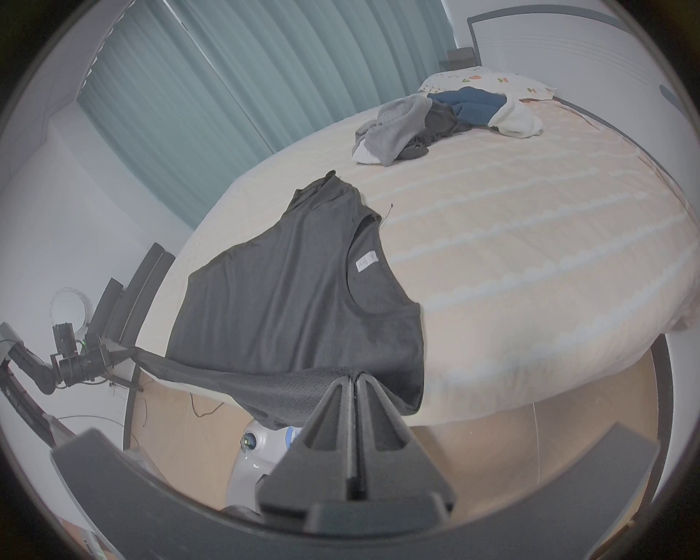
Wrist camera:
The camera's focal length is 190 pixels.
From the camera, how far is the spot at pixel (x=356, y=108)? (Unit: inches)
46.0 in
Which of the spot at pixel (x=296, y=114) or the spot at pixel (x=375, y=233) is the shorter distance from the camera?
The spot at pixel (x=375, y=233)
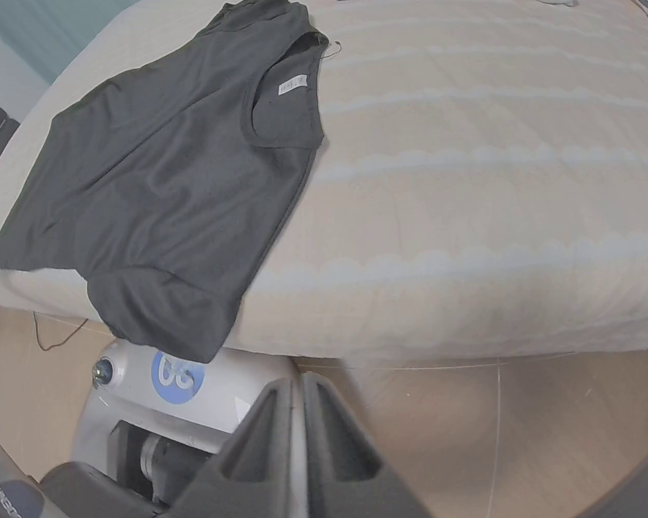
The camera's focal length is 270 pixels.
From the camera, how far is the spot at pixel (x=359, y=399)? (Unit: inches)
20.5 in
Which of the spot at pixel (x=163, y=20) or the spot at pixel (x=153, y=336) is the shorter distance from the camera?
The spot at pixel (x=153, y=336)
